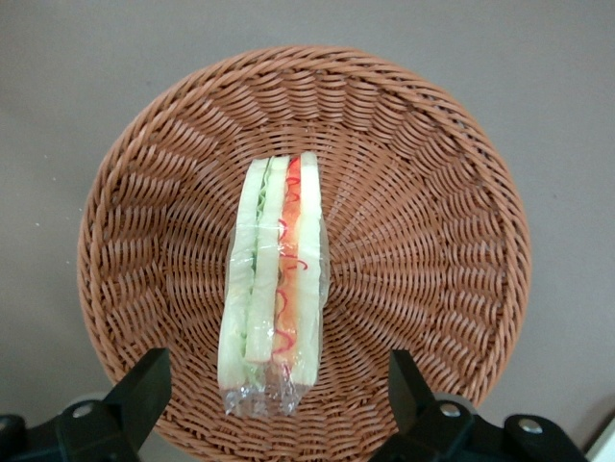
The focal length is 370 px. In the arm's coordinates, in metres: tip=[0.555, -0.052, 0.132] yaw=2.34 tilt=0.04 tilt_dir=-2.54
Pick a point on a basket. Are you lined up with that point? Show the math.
Basket: at (424, 211)
Spot straight below the gripper: (284, 343)
Gap right in the image ≈ 0.098 m
Gap up in the image ≈ 0.054 m
Image right, in the arm's axes = (cos(yaw), sin(yaw)) = (cos(2.34), sin(2.34)) = (-0.696, 0.718)
Image up, in the arm's axes = (-sin(yaw), cos(yaw)) = (-0.718, -0.696)
Move = gap right × image right + gap up × image up = 0.098 × (-0.696, 0.718) + 0.054 × (-0.718, -0.696) = (-0.107, 0.033) m
Target = tip + move = (0.555, -0.052) + (-0.107, 0.033) = (0.448, -0.019) m
Distance to move = √((-0.107)² + 0.033²) = 0.112 m
Lined up (within 0.02 m)? 0.112 ≥ 0.02, so no
